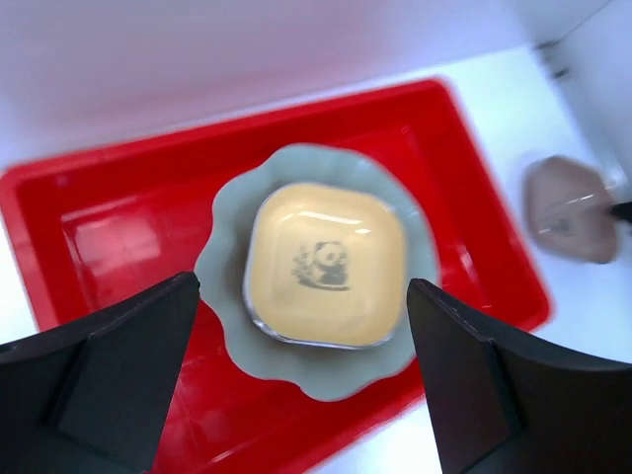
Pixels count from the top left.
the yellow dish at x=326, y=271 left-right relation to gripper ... right
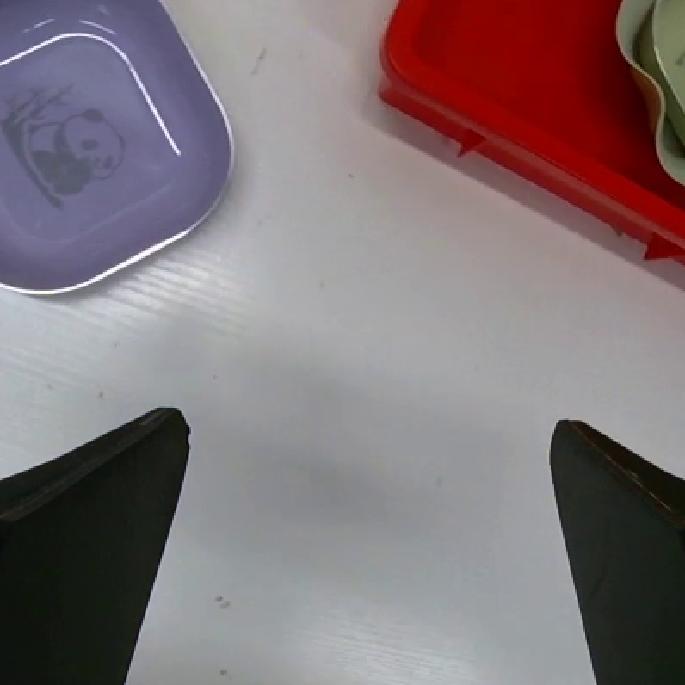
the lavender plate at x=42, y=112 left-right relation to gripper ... left
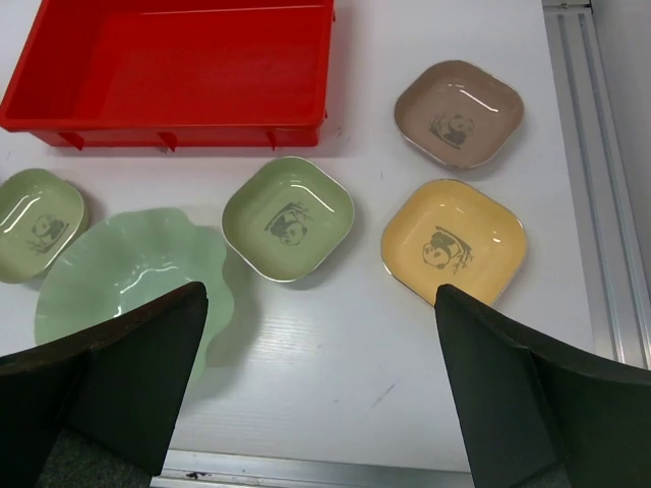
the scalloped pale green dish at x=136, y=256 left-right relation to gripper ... left
